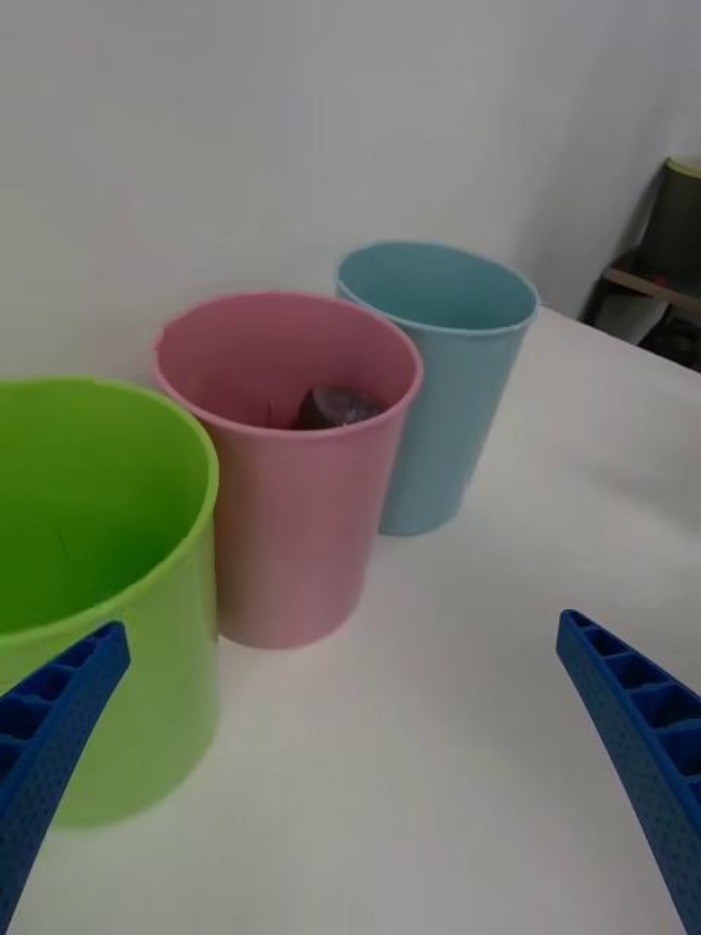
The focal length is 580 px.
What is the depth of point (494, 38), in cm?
62.2
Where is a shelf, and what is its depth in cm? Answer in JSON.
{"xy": [659, 279], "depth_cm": 143.4}
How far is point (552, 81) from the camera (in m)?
0.759
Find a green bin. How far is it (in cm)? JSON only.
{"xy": [102, 585], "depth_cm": 39.7}
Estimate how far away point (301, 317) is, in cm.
42.1
